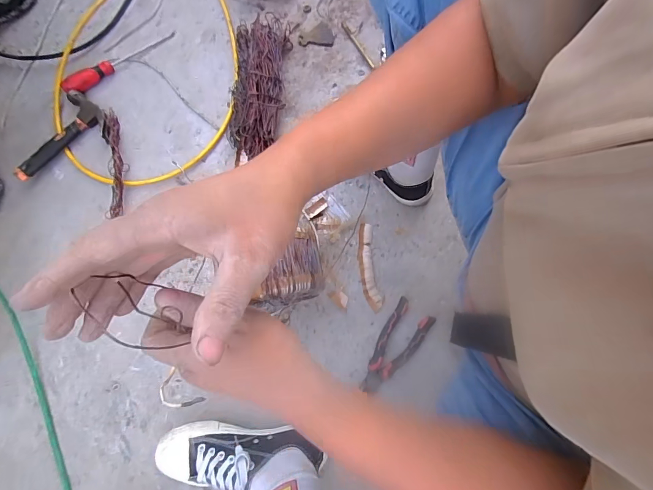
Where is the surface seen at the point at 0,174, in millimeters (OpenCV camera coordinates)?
(-618, -133, 679)

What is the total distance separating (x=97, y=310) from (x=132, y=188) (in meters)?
0.528

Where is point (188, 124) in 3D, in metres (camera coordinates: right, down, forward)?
(-0.277, -0.244, 0.721)

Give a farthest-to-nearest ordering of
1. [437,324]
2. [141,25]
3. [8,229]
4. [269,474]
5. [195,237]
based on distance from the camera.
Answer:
1. [141,25]
2. [8,229]
3. [437,324]
4. [269,474]
5. [195,237]

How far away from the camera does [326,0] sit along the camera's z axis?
31.08 inches

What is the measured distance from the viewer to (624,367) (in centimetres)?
15.4

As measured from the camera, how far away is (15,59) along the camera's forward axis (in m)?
0.727

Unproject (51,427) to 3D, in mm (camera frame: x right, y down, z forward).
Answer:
(-440, 292, 572)

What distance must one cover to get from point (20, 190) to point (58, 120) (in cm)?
15.2

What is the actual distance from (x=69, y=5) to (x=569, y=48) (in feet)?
3.315

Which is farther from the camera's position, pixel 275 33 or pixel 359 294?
pixel 275 33

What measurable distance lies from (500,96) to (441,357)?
0.420 metres

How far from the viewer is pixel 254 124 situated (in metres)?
0.656

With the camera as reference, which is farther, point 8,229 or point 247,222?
point 8,229

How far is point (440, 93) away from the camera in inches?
10.51

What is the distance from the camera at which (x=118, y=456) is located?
564 mm

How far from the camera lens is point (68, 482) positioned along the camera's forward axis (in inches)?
21.10

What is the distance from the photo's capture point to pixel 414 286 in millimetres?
635

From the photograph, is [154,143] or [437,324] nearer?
[437,324]

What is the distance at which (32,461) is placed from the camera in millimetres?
542

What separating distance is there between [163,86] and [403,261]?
1.991 ft

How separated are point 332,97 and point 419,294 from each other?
0.437 m

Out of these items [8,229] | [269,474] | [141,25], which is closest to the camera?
[269,474]
